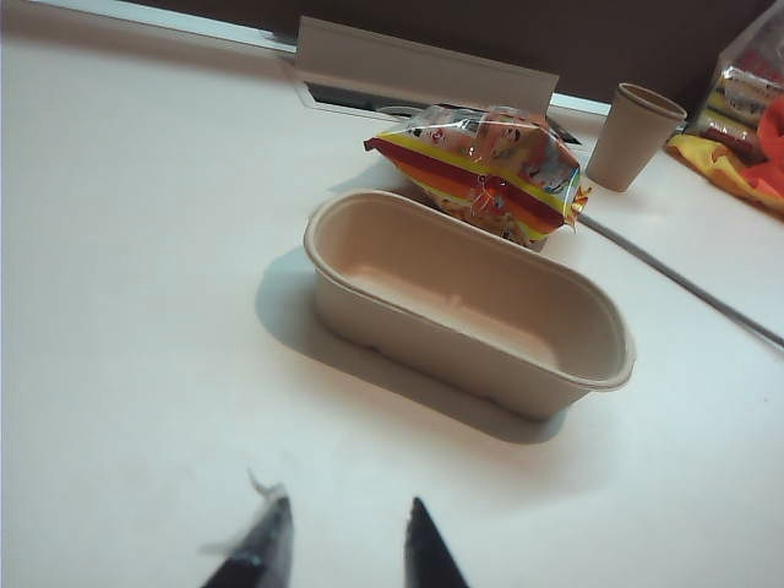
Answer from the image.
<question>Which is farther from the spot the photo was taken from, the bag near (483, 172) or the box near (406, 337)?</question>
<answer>Seen from the camera, of the bag near (483, 172) and the box near (406, 337) the further one is the bag.</answer>
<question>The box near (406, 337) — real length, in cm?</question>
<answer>Based on the photo, the length of the box near (406, 337) is estimated at 17.6cm.</answer>
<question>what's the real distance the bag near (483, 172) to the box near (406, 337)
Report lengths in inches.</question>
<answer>The distance from the bag near (483, 172) to the box near (406, 337) is 7.1in.</answer>
